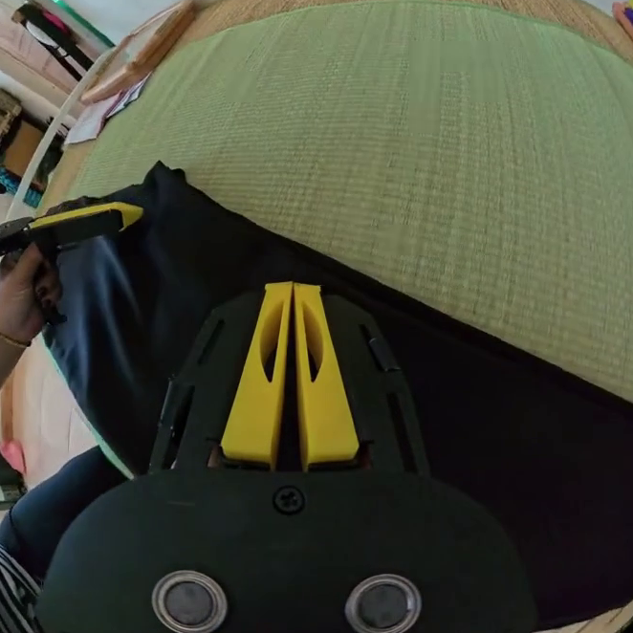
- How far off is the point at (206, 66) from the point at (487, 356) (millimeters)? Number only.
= 627
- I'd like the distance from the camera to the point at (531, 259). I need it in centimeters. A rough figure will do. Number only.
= 18
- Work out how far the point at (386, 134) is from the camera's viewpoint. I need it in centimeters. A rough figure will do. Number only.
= 22
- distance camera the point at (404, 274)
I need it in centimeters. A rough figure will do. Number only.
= 21
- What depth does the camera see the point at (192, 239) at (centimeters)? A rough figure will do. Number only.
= 25
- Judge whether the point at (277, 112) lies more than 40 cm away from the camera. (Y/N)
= N
